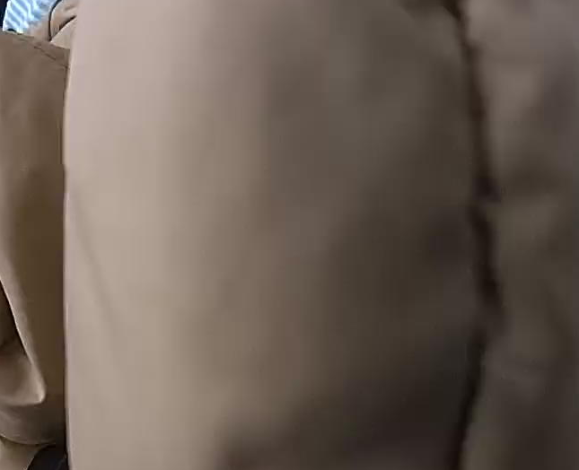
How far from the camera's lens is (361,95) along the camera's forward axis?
0.048 meters

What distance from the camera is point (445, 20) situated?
0.047 m

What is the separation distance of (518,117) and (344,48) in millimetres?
17

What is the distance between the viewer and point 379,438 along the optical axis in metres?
0.051

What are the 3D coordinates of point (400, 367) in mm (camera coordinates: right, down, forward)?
(11, 12, 50)

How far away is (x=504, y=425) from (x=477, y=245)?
0.019m

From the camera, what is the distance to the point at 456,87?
0.047 metres

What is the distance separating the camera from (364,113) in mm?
48

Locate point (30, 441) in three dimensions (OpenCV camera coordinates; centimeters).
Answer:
(-5.2, 4.1, 9.6)

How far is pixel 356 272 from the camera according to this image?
49mm

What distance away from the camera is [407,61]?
47mm

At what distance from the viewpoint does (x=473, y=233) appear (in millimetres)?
49

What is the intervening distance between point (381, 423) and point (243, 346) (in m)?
0.016

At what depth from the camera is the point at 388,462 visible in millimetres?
51

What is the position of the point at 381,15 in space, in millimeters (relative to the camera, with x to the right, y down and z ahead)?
(9, -20, 47)
